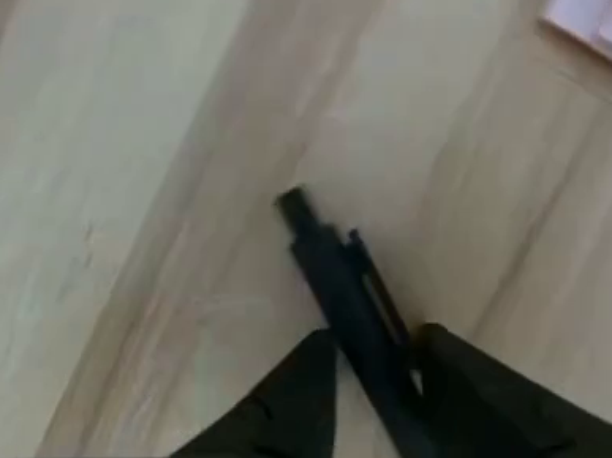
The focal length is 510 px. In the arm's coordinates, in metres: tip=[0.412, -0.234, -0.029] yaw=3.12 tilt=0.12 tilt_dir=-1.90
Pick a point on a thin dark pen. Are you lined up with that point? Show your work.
Thin dark pen: pixel (345, 288)
Spot straight below the gripper: (372, 344)
Offset right in the image: about -0.008 m
Offset up in the image: about 0.022 m
Image right, in the arm's axes = (cos(yaw), sin(yaw)) = (cos(3.12), sin(3.12)) = (-1.000, 0.022)
Image up, in the arm's axes = (-sin(yaw), cos(yaw)) = (-0.022, -1.000)
Move = offset right * image right + offset up * image up = -0.008 * (-1.000, 0.022) + 0.022 * (-0.022, -1.000) = (0.008, -0.022) m
New position = tip + move = (0.412, -0.234) + (0.008, -0.022) = (0.420, -0.256) m
Distance to move = sqrt(0.008^2 + (-0.022)^2) = 0.023 m
Lined up (within 0.02 m)? 0.023 >= 0.02, so no
